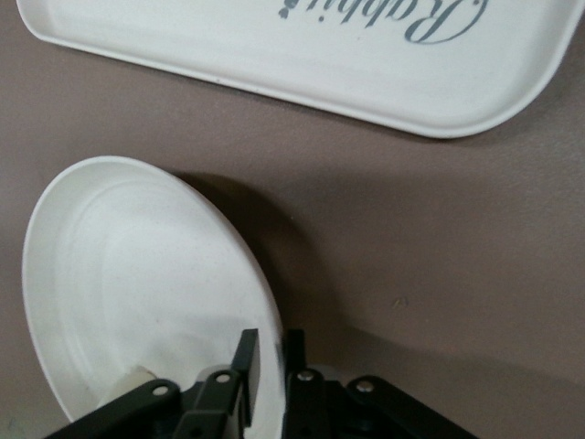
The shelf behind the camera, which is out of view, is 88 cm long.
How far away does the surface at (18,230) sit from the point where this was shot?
27.6 centimeters
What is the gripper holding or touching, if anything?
A round white plate
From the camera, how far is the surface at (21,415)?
30.8 centimeters
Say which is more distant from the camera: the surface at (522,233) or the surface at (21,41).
the surface at (21,41)
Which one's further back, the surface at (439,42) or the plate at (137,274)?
the plate at (137,274)
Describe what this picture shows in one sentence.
A black gripper is at the edge of a tilted round white plate over a brown surface, with a white tray bearing grey lettering nearby.
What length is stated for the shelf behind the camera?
88 cm
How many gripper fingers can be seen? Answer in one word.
Two
